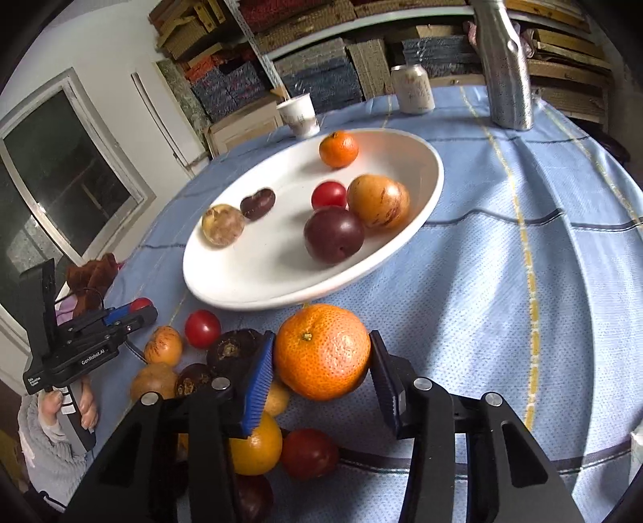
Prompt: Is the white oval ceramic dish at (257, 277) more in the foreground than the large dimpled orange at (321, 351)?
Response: No

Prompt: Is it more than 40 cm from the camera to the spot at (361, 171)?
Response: No

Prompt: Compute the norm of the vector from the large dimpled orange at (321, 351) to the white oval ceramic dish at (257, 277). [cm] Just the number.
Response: 11.5

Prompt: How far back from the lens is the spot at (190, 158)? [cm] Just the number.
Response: 132.5

